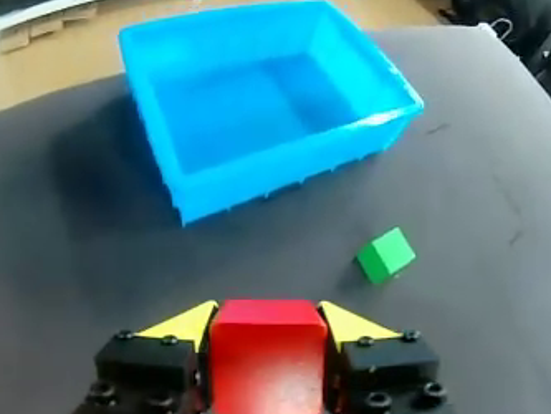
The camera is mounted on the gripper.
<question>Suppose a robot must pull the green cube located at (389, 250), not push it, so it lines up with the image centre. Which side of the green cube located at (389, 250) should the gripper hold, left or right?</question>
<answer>left</answer>
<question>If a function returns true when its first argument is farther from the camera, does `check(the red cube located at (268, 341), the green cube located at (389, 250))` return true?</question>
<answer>no</answer>
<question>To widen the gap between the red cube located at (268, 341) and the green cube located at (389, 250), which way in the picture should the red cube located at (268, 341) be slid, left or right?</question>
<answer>left</answer>
